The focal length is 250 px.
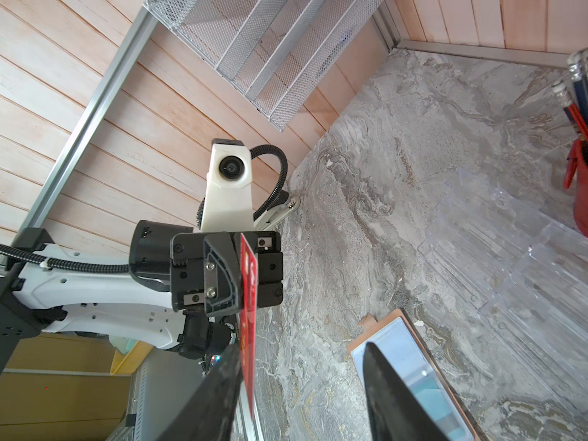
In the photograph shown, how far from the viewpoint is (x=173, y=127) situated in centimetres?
60.4

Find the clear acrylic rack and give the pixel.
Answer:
(536,267)

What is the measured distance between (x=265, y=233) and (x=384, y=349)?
0.24m

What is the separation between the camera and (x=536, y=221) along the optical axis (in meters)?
0.29

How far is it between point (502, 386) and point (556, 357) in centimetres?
5.8

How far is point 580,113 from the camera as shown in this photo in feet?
0.64

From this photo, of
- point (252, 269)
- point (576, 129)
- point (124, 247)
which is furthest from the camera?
point (124, 247)

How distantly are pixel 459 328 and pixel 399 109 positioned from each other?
407 mm

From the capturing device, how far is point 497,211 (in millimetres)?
323

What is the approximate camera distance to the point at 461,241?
33.9 cm

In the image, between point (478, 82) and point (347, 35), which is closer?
point (478, 82)

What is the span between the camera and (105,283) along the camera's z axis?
0.31m

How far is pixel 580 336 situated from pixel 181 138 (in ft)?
2.44

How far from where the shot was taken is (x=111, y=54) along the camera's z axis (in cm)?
49.4

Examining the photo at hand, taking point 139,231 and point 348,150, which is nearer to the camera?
point 139,231

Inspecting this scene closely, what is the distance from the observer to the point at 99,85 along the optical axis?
1.590 feet

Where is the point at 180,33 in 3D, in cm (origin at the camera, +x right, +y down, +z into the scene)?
(-20.5, -32.0, 45.0)

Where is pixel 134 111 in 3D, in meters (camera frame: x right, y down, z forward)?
(-0.358, -0.230, 0.560)
